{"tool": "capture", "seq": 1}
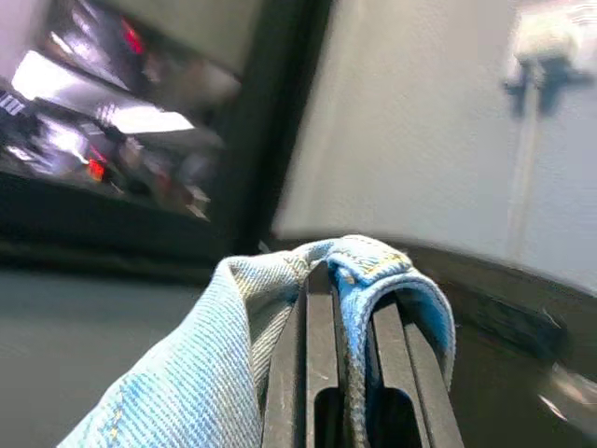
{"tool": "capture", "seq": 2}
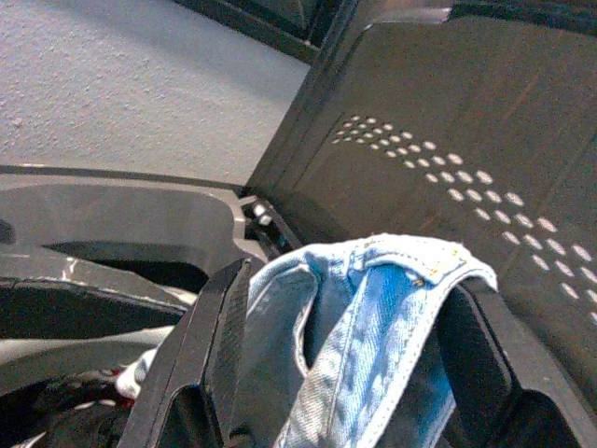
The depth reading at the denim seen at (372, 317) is 10 centimeters.
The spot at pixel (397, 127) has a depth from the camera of 33 centimeters.
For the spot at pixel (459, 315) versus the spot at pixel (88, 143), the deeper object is the spot at pixel (88, 143).
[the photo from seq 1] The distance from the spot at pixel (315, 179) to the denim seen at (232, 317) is 63 centimeters.
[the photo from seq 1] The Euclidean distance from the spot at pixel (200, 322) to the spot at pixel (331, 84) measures 67 centimeters.
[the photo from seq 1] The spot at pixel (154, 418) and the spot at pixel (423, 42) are 64 centimeters apart.
